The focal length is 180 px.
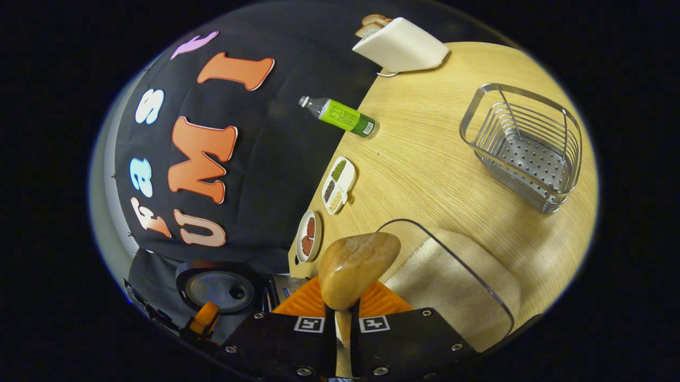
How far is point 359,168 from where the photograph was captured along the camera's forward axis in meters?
0.441

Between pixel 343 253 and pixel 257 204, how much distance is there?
70.6 cm

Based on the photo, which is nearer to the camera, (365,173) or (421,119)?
(421,119)

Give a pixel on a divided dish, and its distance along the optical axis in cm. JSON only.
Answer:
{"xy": [338, 183], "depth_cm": 49.5}

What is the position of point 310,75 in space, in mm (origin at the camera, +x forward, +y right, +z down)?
(469, -103, -466)

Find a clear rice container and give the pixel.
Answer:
(456, 283)

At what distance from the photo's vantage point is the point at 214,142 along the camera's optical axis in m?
0.499

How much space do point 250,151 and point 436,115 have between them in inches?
23.77

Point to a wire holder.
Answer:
(523, 149)

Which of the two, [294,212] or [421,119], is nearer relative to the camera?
[421,119]

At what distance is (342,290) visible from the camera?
0.263ft

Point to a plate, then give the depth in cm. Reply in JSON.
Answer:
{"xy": [308, 236], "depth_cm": 59.5}

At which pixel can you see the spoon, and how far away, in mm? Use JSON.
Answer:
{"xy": [357, 266], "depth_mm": 80}

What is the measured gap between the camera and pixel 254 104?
47.7 centimetres

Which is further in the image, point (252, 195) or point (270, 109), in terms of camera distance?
point (252, 195)

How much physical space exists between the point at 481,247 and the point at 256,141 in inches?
27.02

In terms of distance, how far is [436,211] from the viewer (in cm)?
21.2

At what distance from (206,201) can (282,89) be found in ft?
2.033

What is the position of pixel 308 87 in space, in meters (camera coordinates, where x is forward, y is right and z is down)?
(0.496, -0.112, -0.416)

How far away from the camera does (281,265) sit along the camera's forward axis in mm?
914

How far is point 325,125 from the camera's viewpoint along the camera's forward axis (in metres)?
0.597

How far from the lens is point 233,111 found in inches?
18.31
